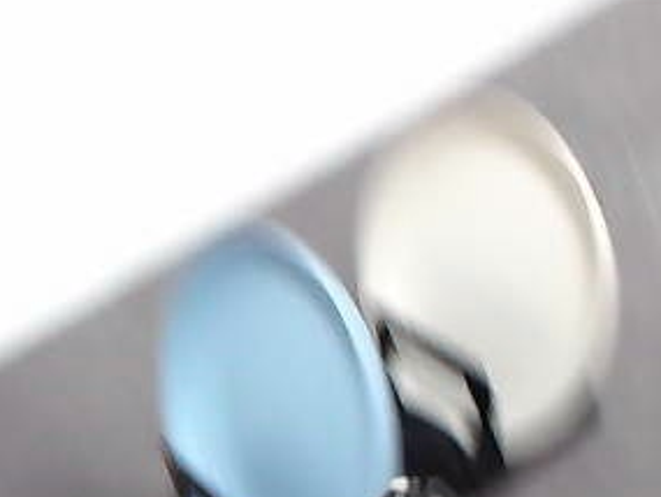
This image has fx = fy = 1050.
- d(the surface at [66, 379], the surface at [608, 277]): 43.7 cm.
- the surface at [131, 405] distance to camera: 76.7 cm.
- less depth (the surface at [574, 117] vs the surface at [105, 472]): The surface at [105, 472].
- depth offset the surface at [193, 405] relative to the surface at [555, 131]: -30.5 cm.
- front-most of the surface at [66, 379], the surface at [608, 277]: The surface at [608, 277].
